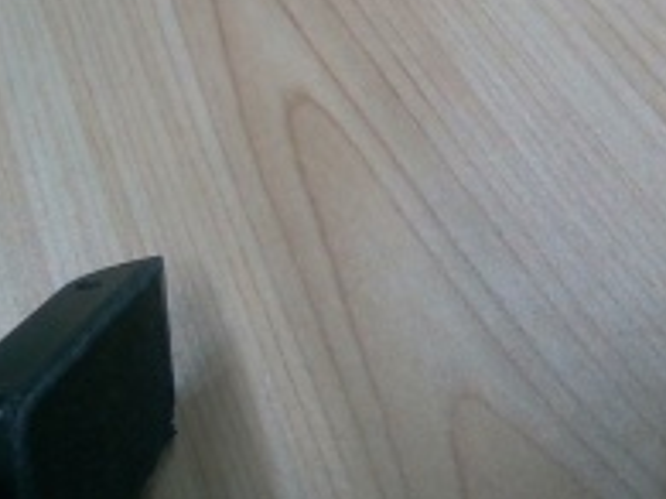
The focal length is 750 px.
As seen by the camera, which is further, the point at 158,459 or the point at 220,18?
the point at 220,18

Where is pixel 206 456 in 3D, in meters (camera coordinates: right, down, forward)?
(-0.017, 0.028, 0.101)

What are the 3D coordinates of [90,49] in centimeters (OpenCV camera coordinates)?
(-4.4, -3.6, 14.0)

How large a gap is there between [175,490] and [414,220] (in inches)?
2.09

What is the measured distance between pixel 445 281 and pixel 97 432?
57 millimetres

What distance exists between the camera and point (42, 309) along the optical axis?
78mm

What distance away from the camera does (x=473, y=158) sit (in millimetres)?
122

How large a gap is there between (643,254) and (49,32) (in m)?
0.113

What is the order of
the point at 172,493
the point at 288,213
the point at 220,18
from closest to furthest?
the point at 172,493, the point at 288,213, the point at 220,18

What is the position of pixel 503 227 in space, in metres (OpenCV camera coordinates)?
(0.027, -0.003, 0.115)

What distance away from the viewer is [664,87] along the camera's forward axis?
0.416ft

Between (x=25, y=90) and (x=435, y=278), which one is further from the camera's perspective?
(x=25, y=90)

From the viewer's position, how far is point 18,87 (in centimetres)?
13.6

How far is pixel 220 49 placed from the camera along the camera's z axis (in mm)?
137

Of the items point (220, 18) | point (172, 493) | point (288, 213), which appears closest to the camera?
point (172, 493)

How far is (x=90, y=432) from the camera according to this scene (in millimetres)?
71

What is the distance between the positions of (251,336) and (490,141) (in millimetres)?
51

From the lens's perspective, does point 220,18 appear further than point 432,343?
Yes

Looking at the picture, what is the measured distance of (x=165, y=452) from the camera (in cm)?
10.2

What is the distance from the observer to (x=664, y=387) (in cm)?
10.1

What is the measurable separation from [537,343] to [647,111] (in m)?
0.048

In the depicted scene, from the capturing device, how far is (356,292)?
11.2cm

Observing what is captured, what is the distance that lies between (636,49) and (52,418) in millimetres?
115
